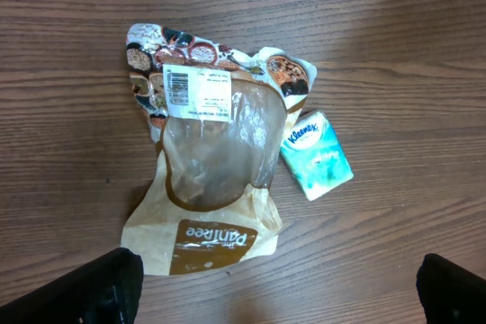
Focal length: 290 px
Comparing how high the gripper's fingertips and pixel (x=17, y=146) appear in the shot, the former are lower.
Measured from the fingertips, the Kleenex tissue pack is 7.4 inches away.
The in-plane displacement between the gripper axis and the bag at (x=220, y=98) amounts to 1.7 inches to the left and 0.7 inches up.
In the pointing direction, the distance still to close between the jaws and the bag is 5.9 inches.
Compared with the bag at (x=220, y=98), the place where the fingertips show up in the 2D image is lower.
